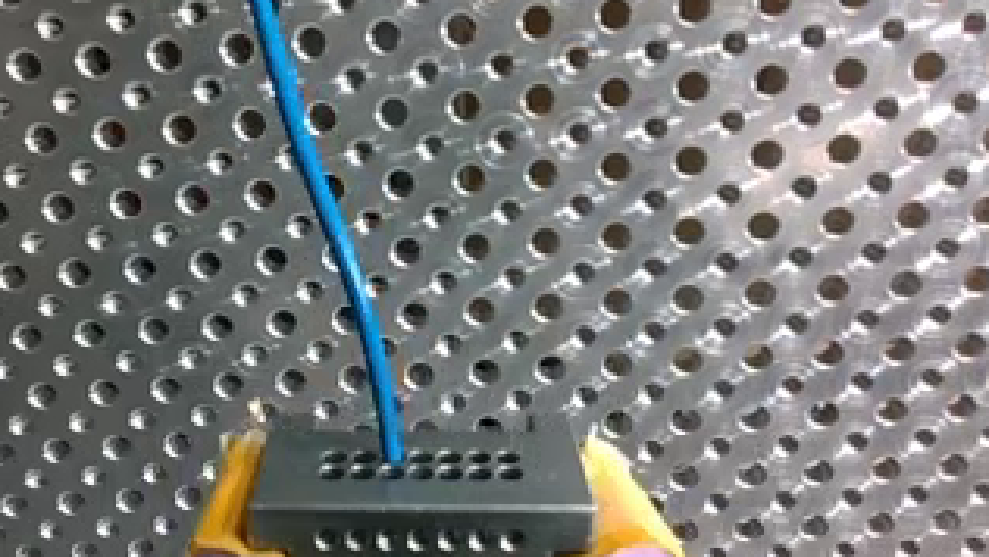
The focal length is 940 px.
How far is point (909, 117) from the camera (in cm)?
25.1
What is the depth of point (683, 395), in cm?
28.6
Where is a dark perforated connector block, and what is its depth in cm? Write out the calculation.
Location: (483, 505)
Opposite edges: (254, 495), (589, 491)
Size in pixels = √((589 − 254)² + (495 − 491)²) = 335 px
True size ≈ 4.0 cm
Distance = focal length × true size / size in pixels = 940 × 4.0 / 335 = 11.2 cm
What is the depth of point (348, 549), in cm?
11.3
